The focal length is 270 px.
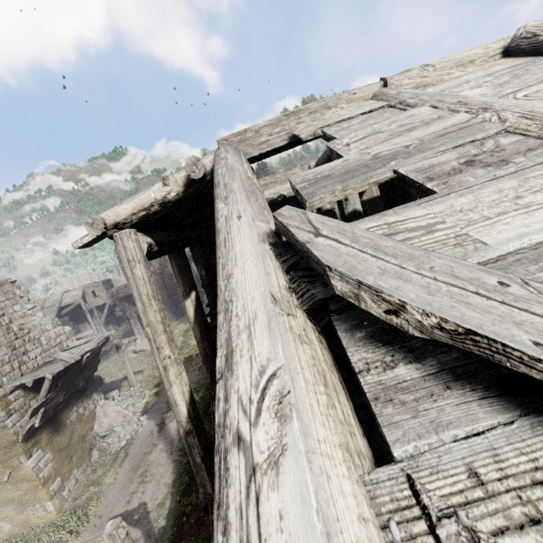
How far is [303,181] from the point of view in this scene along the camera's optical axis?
2.59 meters

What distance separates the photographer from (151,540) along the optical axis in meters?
9.94

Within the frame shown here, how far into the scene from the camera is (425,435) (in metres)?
0.80

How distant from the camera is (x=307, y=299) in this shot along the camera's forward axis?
134 cm

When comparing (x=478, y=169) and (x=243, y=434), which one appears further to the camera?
(x=478, y=169)

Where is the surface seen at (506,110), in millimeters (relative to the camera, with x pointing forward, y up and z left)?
(2291, 1357, -1980)

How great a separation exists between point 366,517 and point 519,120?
291 cm

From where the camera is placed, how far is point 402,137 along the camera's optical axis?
8.63ft

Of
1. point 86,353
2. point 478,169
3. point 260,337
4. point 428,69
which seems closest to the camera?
point 260,337

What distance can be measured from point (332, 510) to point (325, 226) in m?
1.17

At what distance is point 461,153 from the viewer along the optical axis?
7.06 ft

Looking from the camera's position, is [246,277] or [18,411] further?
[18,411]

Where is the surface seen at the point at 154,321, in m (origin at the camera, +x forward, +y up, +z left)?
(4.67, -0.85, 2.01)

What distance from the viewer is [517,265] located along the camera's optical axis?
1185 millimetres

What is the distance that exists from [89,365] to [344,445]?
19322 millimetres

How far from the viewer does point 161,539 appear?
32.5 ft

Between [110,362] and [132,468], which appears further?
[110,362]

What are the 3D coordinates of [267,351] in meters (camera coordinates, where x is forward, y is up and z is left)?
(1.05, -0.31, 0.01)

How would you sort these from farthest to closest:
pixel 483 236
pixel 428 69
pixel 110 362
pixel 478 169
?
1. pixel 110 362
2. pixel 428 69
3. pixel 478 169
4. pixel 483 236

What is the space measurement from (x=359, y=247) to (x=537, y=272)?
72cm

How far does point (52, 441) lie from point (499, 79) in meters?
19.6

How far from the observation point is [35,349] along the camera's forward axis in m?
14.0

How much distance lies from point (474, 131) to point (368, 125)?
1118mm
